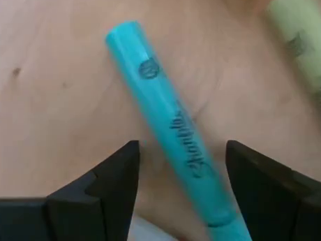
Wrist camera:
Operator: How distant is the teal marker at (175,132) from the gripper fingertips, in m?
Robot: 0.020 m.
